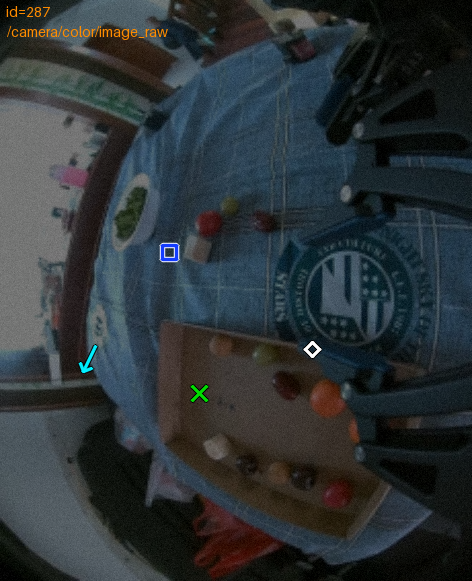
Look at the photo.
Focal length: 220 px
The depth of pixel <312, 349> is 104 mm.
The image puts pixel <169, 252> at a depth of 336 mm.
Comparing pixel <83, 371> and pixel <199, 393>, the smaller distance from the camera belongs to pixel <199, 393>.
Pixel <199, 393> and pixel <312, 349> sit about 221 mm from each other.
